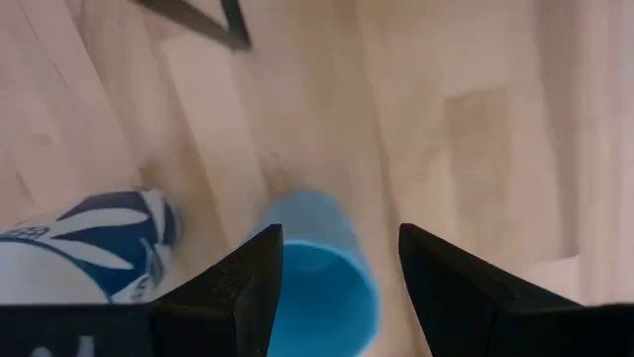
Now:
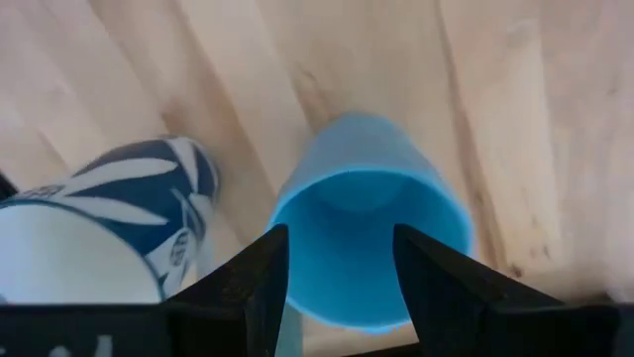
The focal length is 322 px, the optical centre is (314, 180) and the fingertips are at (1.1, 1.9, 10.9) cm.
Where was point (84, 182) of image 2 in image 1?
[67, 227]
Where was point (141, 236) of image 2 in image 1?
[109, 278]
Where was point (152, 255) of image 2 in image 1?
[116, 296]
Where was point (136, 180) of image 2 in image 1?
[111, 228]
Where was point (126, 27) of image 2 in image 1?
[124, 96]
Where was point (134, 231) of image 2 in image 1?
[104, 273]
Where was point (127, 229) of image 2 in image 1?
[98, 271]
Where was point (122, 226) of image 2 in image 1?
[94, 268]
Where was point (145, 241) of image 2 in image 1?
[112, 283]
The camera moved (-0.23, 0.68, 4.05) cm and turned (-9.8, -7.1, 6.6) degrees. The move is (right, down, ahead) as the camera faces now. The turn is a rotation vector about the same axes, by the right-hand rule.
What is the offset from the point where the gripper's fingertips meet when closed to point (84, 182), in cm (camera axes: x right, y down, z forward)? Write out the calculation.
Match in image 1: (67, 227)
Lens distortion: small
With the camera's turn undone = (67, 227) rotated by (9.8, 7.1, -6.6) degrees = (132, 193)
Disparity in x = 132 - 84 = 48 px
Pixels from centre = 132 - 314 = -182 px
Depth = (focal length * move right - pixels from centre * move ahead) / disparity = (322 * (-0.23) - (-182) * 4.05) / 48 = (-74.06 - (-737.1)) / 48 = 663.04 / 48 = 13.8 cm
Right of the camera = (x - centre x) * depth / focal length = (84 - 314) * 13.8 / 322 = -9.9 cm
Down from the camera = (y - centre y) * depth / focal length = (182 - 180) * 13.8 / 322 = 0.1 cm
From the fingertips = (right, down, depth) - fingertips = (-9.9, 0.1, 13.8) - (1.1, 1.9, 10.9) = (-11.0, -1.8, 2.9) cm
Between the fingers? no
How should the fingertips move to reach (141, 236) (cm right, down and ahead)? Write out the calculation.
Match in image 1: (109, 278)
Lens distortion: small
With the camera's turn undone = (109, 278) rotated by (9.8, 7.1, -6.6) degrees = (176, 234)
Disparity in x = 176 - 141 = 35 px
Pixels from centre = 176 - 314 = -138 px
Depth = (focal length * move right - pixels from centre * move ahead) / disparity = (322 * (-0.23) - (-138) * 4.05) / 35 = (-74.06 - (-558.9)) / 35 = 484.84 / 35 = 13.9 cm
Right of the camera = (x - centre x) * depth / focal length = (141 - 314) * 13.9 / 322 = -7.5 cm
Down from the camera = (y - centre y) * depth / focal length = (236 - 180) * 13.9 / 322 = 2.4 cm
From the fingertips = (right, down, depth) - fingertips = (-7.5, 2.4, 13.9) - (1.1, 1.9, 10.9) = (-8.6, 0.5, 3.0) cm
Between the fingers? no
